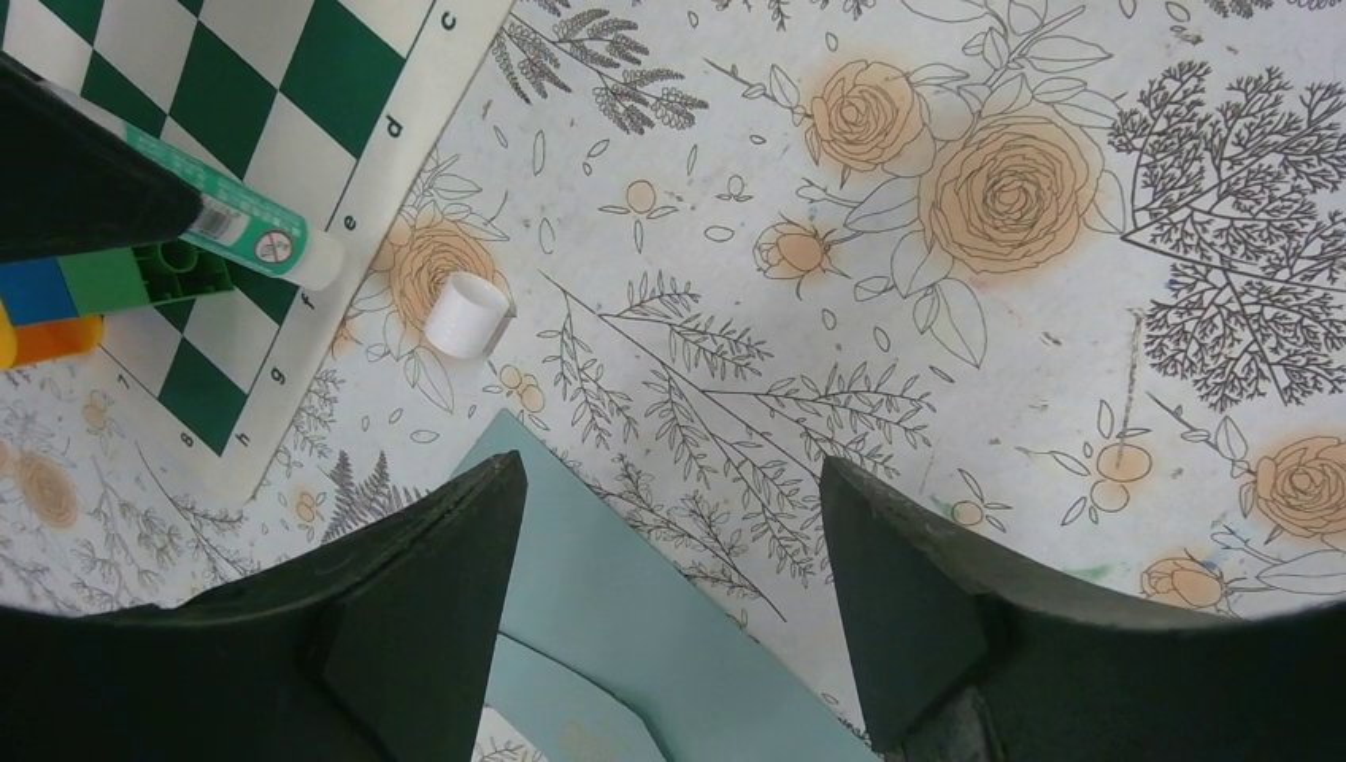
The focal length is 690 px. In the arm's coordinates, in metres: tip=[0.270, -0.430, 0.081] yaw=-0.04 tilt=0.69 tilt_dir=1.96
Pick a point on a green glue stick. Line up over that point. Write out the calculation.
Green glue stick: at (245, 229)
Where the gripper would land: (738, 400)
Gap right in the picture ≈ -0.113 m
Gap up in the picture ≈ 0.052 m
Picture right, in the arm's axes = (cos(yaw), sin(yaw)) = (cos(-0.04), sin(-0.04)) = (0.999, -0.040)
Picture up, in the arm's axes = (-sin(yaw), cos(yaw)) = (0.040, 0.999)
Move = gap right · picture right + gap up · picture up = -0.113 · (0.999, -0.040) + 0.052 · (0.040, 0.999) = (-0.111, 0.056) m
Target = tip + move = (0.270, -0.430) + (-0.111, 0.056) = (0.159, -0.374) m
Distance to move = √((-0.111)² + 0.056²) = 0.124 m
Lined up before moving (within 0.02 m)? 0.124 ≥ 0.02, so no
